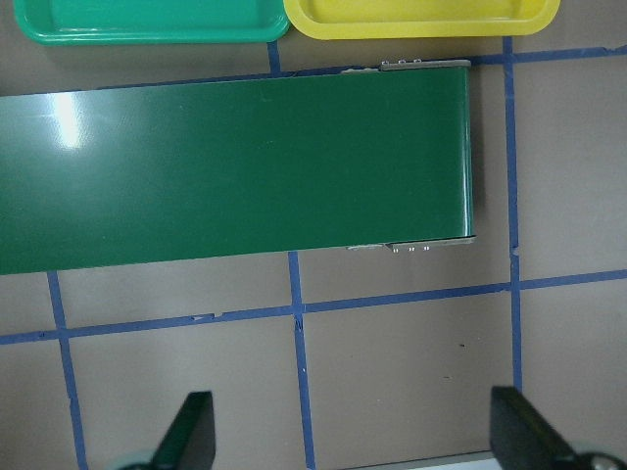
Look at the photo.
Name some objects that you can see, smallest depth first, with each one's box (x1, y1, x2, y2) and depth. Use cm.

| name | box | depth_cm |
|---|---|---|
| green board | [0, 67, 473, 274] | 39.2 |
| green plastic tray | [15, 0, 289, 45] | 42.4 |

